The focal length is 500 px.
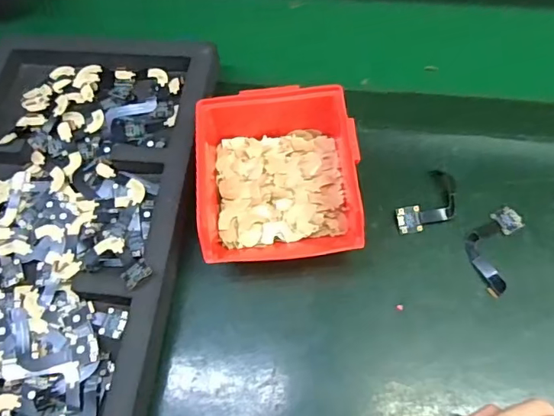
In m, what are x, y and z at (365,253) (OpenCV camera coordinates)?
(0.072, 0.037, 0.412)

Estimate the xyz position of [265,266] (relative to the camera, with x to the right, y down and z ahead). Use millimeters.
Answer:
(-9, 47, 404)

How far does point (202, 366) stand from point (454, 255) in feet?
0.706

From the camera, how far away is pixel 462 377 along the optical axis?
363mm

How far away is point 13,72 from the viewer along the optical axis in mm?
489

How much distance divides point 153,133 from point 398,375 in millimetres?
293

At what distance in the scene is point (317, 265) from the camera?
0.406 meters

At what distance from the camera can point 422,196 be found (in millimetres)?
426

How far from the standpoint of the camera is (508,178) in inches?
16.99

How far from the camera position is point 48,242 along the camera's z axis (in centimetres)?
41.4

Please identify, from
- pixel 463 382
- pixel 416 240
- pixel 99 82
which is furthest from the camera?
pixel 99 82

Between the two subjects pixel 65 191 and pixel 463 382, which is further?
pixel 65 191

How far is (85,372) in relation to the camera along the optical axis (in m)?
0.369

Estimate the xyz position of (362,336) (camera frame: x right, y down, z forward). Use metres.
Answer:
(0.065, 0.097, 0.380)

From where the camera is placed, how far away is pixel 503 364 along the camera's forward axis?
0.367m

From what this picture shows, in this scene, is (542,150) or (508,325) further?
(542,150)

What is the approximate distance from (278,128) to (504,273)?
224mm

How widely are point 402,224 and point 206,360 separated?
190 millimetres

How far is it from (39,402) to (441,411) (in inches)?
11.11

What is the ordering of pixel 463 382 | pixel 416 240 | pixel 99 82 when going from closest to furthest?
pixel 463 382 → pixel 416 240 → pixel 99 82

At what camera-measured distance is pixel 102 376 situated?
368mm

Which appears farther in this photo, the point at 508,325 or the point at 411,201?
the point at 411,201

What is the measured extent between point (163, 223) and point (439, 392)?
0.795 feet
